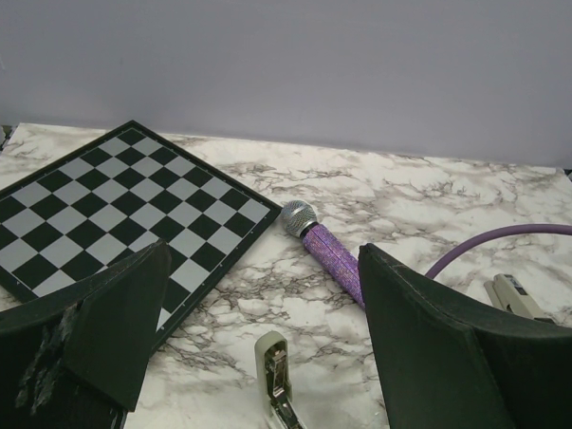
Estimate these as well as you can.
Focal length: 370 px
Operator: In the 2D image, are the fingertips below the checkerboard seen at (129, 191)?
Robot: Yes.
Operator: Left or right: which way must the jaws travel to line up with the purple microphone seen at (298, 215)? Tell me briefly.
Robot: Right, as far as I can tell.
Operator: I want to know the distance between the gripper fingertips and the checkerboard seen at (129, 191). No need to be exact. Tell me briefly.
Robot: 446mm away.
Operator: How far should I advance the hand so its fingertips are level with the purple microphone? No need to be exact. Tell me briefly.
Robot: Estimated 251mm.
